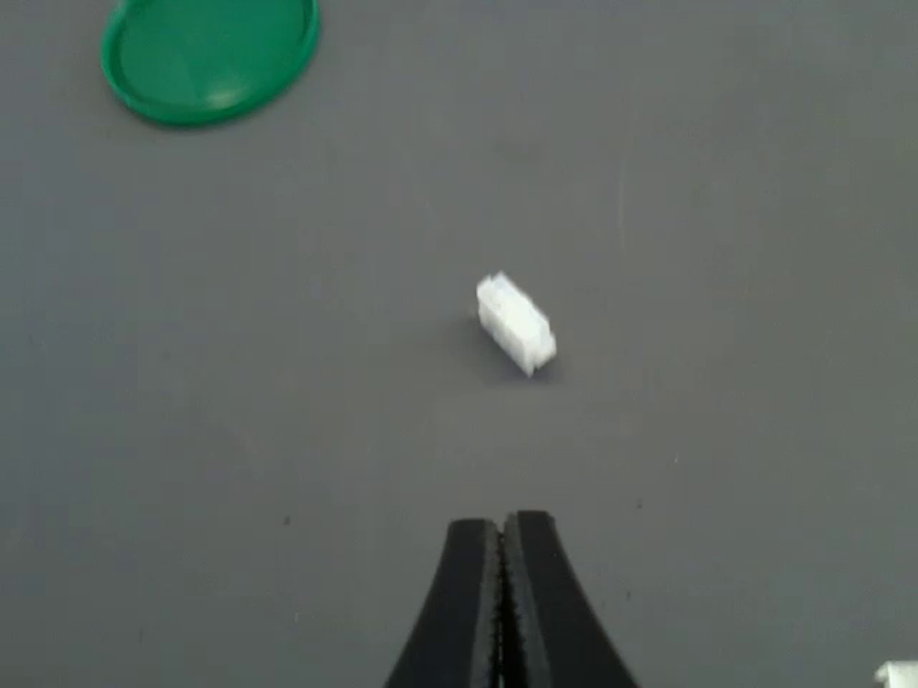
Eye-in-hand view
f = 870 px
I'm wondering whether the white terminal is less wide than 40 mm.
Yes.
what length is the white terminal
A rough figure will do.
34 mm.
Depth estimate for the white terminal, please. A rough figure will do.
261 mm.
